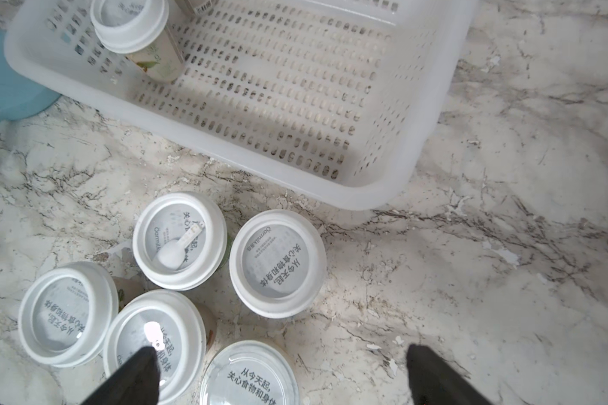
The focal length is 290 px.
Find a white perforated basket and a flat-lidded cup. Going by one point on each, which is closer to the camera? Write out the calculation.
White perforated basket: at (321, 52), depth ≈ 32.2 cm
Flat-lidded cup: at (129, 6), depth ≈ 26.4 cm
Comparison: 26.4 < 32.2
Answer: flat-lidded cup
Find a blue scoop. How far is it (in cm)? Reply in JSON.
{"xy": [0, 95], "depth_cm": 36.0}
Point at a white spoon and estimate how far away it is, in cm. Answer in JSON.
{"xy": [169, 258], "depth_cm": 21.6}
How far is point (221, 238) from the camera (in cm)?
21.6
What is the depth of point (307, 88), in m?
0.313
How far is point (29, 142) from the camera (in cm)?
34.5
